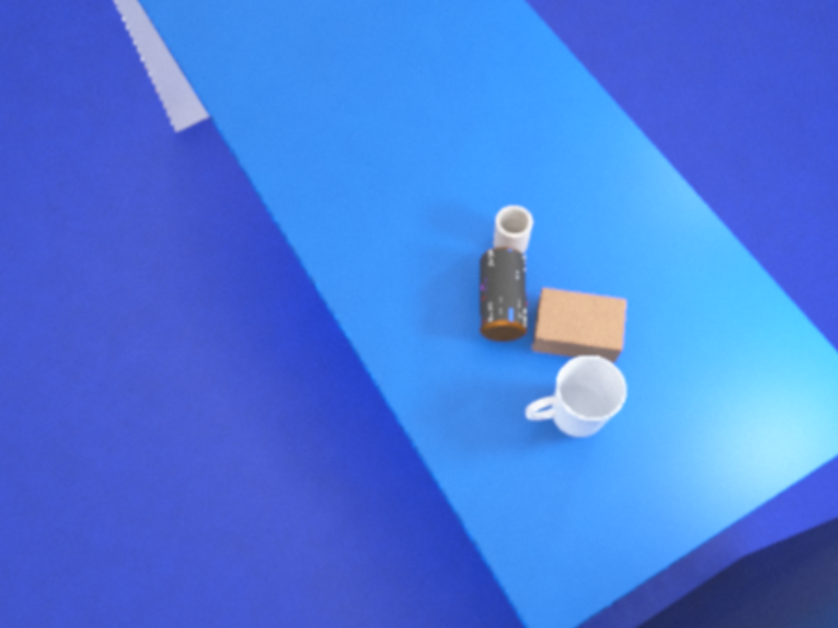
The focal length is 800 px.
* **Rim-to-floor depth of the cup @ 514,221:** 5.6 cm
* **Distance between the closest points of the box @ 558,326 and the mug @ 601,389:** 3.9 cm
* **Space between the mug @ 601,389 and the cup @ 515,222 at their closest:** 21.2 cm
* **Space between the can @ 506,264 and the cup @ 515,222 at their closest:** 1.6 cm
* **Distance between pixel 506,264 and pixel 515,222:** 10.3 cm
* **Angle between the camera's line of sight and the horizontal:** 65°
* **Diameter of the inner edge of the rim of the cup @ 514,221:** 4.3 cm
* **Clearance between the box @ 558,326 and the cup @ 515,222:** 8.0 cm
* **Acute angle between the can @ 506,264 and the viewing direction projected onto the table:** 4°
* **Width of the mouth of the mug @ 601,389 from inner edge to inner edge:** 8.3 cm
